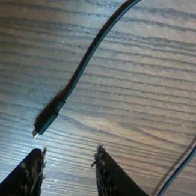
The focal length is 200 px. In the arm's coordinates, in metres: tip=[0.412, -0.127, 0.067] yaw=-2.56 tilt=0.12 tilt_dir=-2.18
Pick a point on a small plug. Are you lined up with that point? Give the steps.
Small plug: pixel (48, 121)
Going straight down, the gripper lands at: (61, 96)
Offset right in the picture ≈ -0.012 m
Offset up in the picture ≈ -0.023 m
Picture right, in the arm's axes = (cos(yaw), sin(yaw)) = (cos(-2.56), sin(-2.56)) = (-0.836, -0.549)
Picture up, in the arm's axes = (-sin(yaw), cos(yaw)) = (0.549, -0.836)
Move = offset right × picture right + offset up × picture up = -0.012 × (-0.836, -0.549) + (-0.023) × (0.549, -0.836) = (-0.003, 0.026) m
Target = tip + move = (0.412, -0.127) + (-0.003, 0.026) = (0.409, -0.101) m
Length of the move = √((-0.003)² + 0.026²) = 0.026 m
Lined up (within 0.02 m)? 0.026 ≥ 0.02, so no
